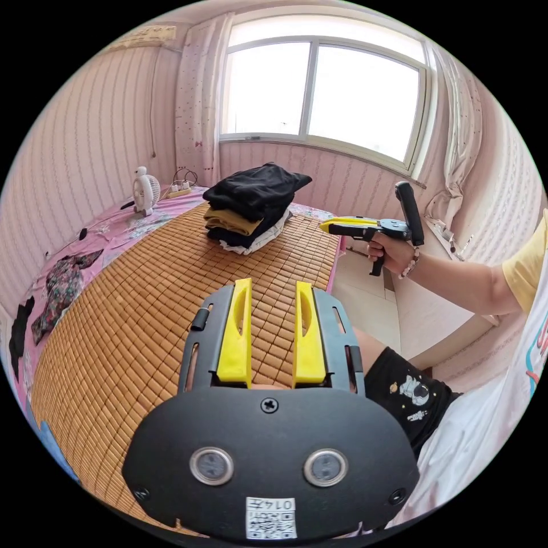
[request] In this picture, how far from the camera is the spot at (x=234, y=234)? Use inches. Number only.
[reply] 18.9
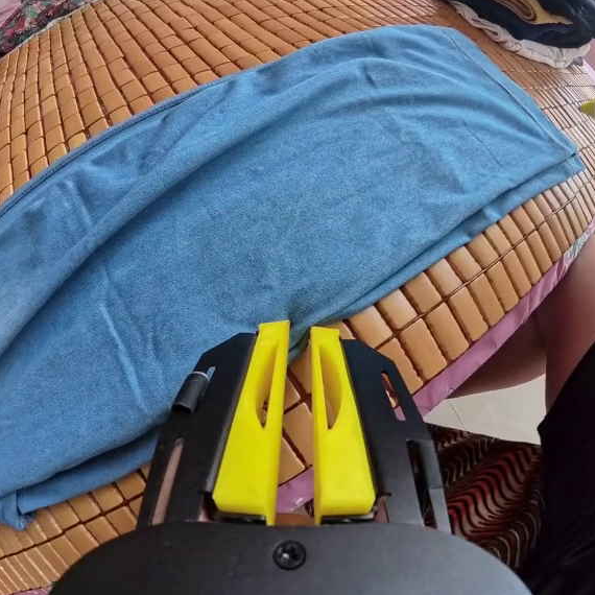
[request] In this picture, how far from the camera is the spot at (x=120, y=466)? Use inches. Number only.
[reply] 5.6
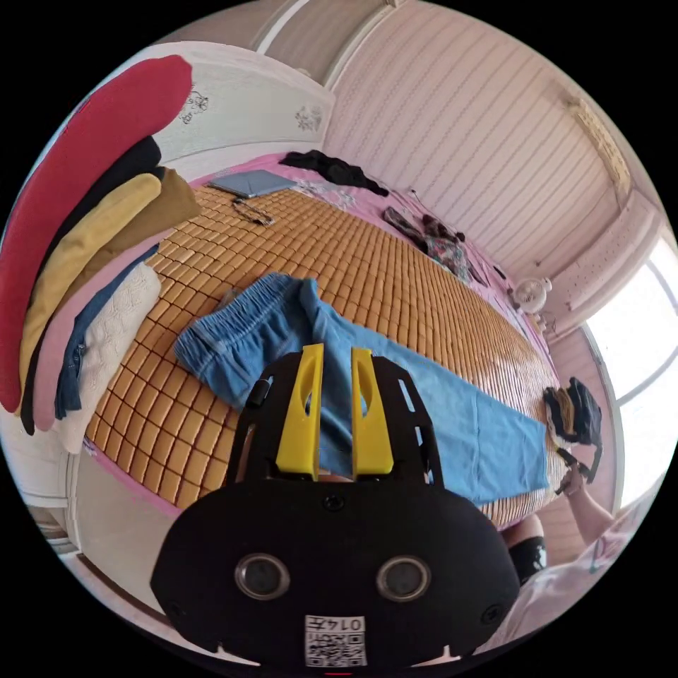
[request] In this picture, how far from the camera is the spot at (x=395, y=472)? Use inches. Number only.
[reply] 2.3
